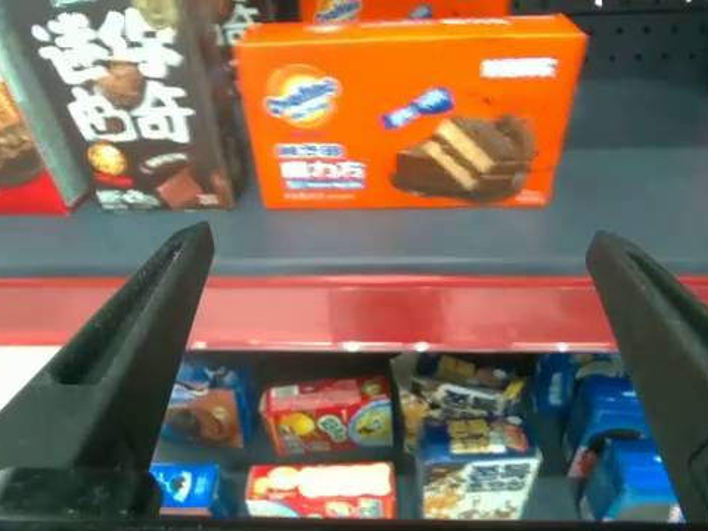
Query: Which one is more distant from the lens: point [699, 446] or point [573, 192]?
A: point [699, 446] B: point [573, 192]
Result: B
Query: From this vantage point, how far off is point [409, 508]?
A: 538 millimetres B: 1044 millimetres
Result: A
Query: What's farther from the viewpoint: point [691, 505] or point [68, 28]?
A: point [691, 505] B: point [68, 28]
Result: B
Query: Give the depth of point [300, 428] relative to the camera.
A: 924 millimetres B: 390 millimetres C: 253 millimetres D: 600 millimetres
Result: D
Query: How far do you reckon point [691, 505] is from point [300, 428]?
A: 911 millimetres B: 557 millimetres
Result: B
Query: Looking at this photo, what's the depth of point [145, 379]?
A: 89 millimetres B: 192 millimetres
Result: A
